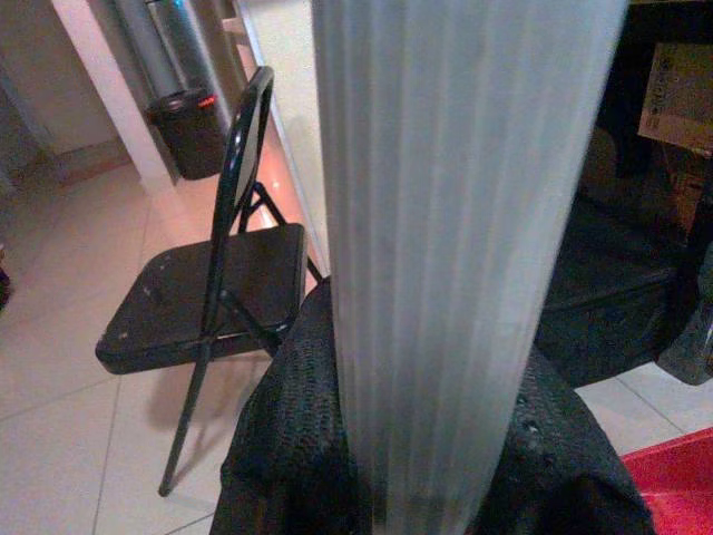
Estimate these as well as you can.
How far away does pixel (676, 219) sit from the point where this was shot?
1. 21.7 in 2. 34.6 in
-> 2. 34.6 in
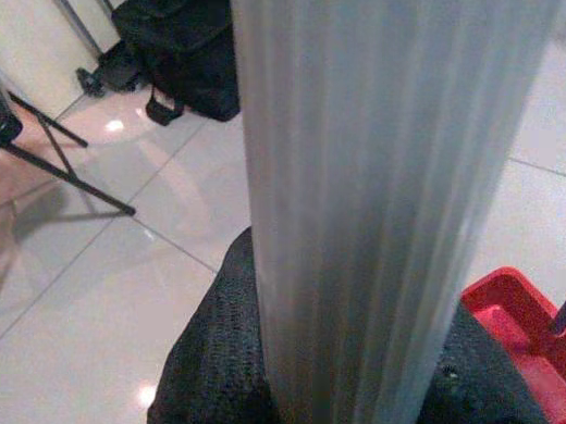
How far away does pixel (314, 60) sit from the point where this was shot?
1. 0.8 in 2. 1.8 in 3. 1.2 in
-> 2. 1.8 in
